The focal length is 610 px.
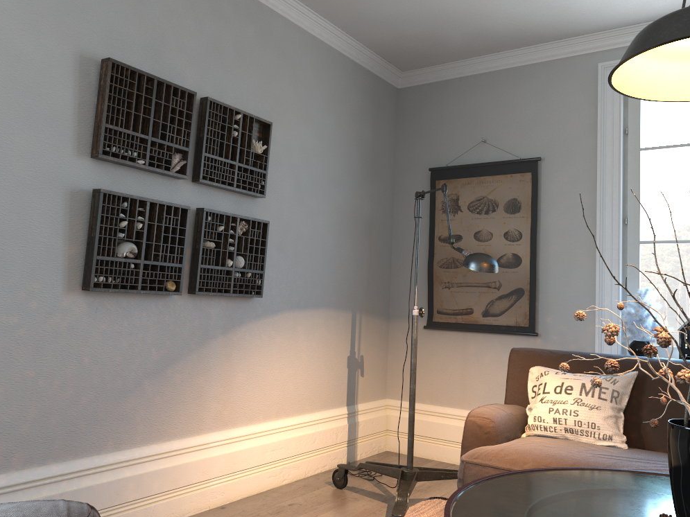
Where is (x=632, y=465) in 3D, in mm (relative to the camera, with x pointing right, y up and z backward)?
(1130, -815, -2423)

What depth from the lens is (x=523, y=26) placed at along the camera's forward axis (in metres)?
3.70

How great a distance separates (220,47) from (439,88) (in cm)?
185

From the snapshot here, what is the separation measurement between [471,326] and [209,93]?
7.32 feet

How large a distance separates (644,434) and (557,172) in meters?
1.70

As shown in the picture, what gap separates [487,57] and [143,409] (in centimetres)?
309

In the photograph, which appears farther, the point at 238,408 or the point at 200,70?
the point at 238,408

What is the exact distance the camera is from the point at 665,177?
3.57 metres

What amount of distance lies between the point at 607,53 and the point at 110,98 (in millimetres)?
2926

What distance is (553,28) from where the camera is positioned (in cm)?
371

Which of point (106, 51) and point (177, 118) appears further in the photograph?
point (177, 118)

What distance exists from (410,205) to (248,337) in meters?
1.75

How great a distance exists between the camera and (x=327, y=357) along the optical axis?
12.7 feet

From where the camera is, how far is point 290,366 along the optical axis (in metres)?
3.57

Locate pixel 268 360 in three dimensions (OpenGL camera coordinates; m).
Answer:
(-0.43, -0.57, -3.40)

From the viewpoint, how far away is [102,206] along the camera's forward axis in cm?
250

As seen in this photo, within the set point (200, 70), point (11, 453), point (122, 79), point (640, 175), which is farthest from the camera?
point (640, 175)

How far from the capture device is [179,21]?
2.90 metres

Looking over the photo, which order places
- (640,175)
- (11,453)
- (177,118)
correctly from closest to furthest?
(11,453) < (177,118) < (640,175)

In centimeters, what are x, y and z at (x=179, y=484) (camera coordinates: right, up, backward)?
(-76, -104, -284)

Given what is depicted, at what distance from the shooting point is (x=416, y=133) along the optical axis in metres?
4.49

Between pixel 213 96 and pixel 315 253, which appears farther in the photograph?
pixel 315 253

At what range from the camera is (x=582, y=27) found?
368cm
